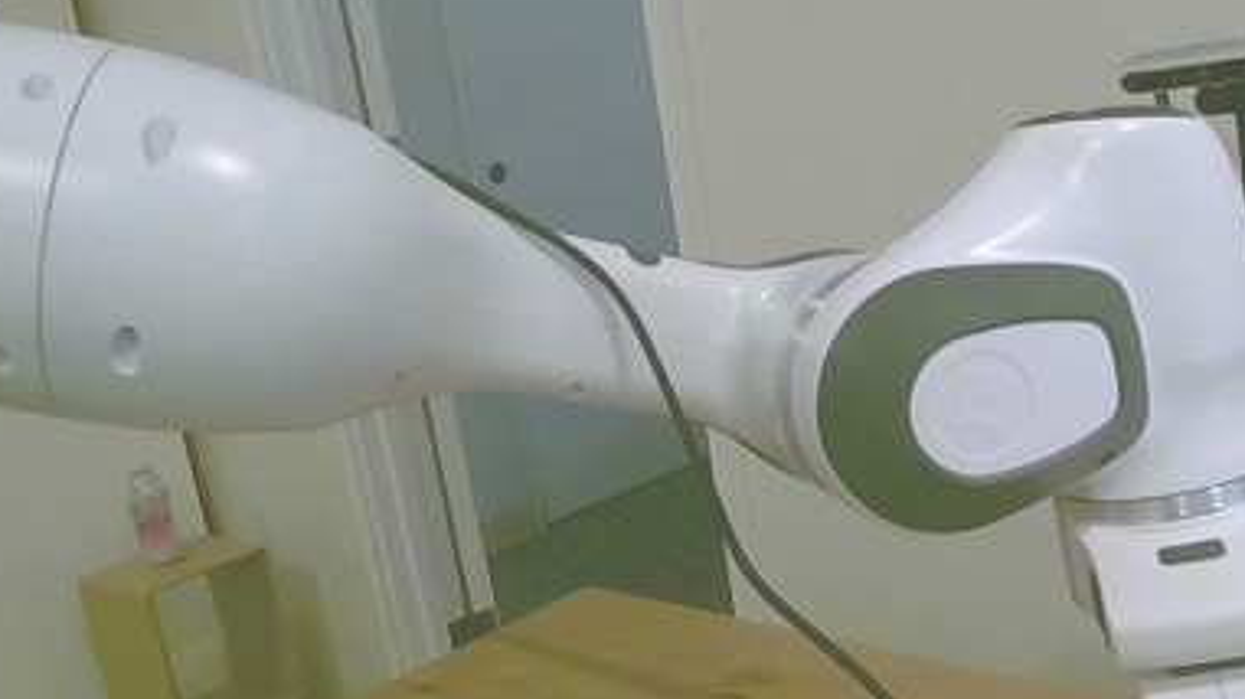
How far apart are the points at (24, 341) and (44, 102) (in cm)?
6.2
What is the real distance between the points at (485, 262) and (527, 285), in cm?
2.4
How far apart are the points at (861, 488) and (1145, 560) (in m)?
0.102
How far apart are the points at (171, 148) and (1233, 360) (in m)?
0.328
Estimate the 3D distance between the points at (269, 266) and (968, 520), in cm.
22.1
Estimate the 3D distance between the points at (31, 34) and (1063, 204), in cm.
30.4
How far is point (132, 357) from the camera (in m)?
0.342
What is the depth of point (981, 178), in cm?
43.8
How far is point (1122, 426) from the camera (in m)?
0.411
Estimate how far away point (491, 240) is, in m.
0.451
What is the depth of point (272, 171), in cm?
34.6
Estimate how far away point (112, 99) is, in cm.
33.7
